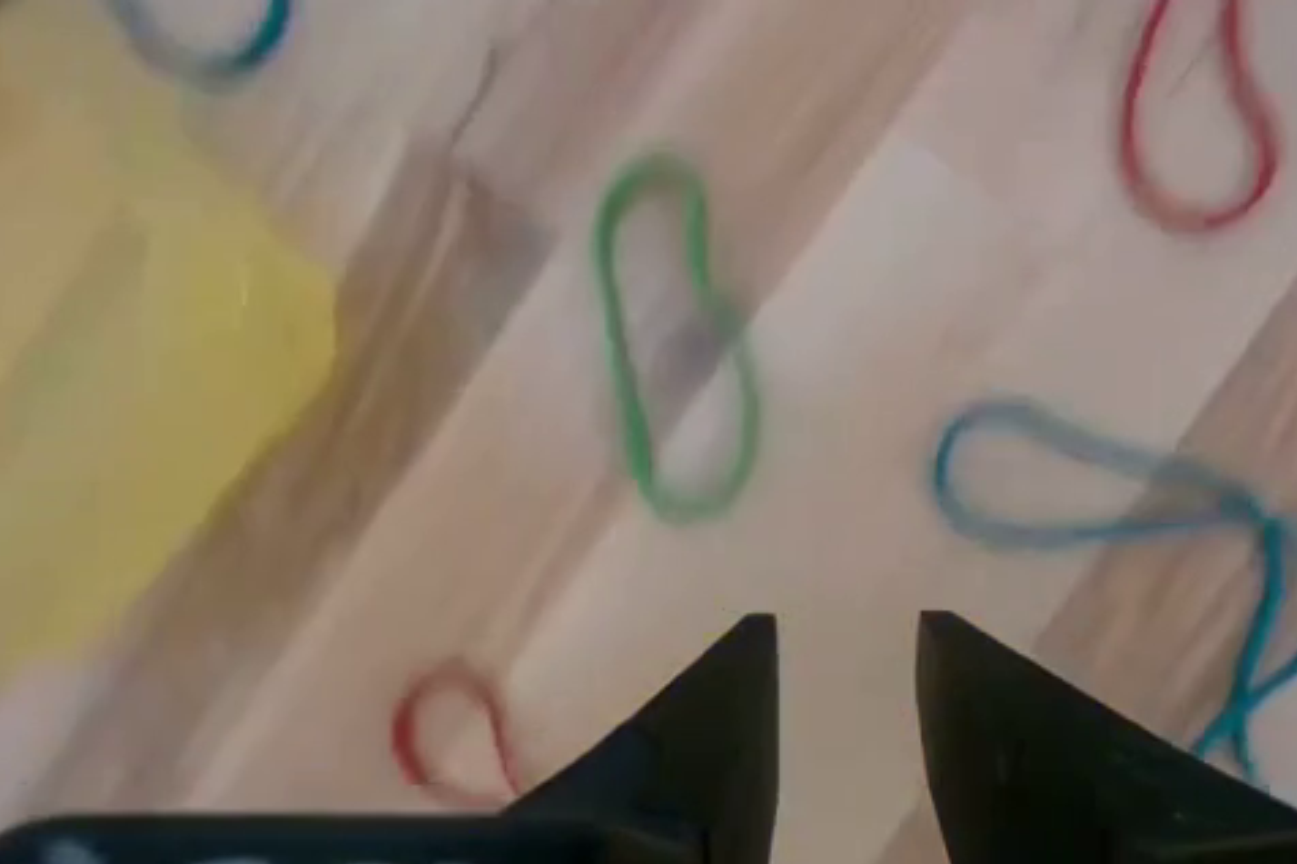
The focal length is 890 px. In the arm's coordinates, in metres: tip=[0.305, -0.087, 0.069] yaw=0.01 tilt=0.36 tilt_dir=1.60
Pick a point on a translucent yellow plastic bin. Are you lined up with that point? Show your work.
Translucent yellow plastic bin: at (118, 314)
Where the gripper would land: (826, 593)
Error right in the image ≈ -0.154 m
Error up in the image ≈ 0.061 m
Image right, in the arm's axes = (cos(yaw), sin(yaw)) = (cos(0.01), sin(0.01)) = (1.000, 0.010)
Image up, in the arm's axes = (-sin(yaw), cos(yaw)) = (-0.010, 1.000)
Move = error right × image right + error up × image up = -0.154 × (1.000, 0.010) + 0.061 × (-0.010, 1.000) = (-0.155, 0.059) m
Goal = tip + move = (0.305, -0.087) + (-0.155, 0.059) = (0.150, -0.028) m
Length of the move = √((-0.155)² + 0.059²) = 0.166 m
Lined up (within 0.02 m)? 0.166 ≥ 0.02, so no
